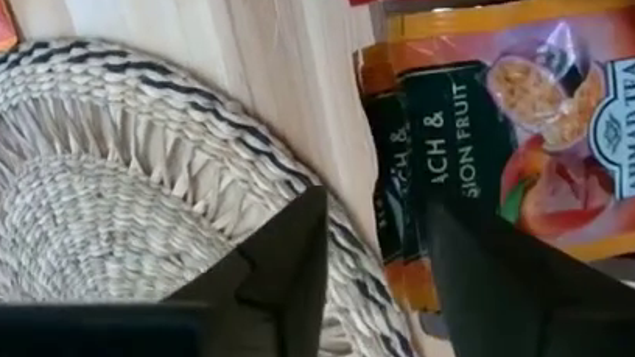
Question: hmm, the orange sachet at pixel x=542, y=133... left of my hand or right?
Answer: Right.

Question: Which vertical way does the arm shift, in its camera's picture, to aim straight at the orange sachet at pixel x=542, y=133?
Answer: Up.

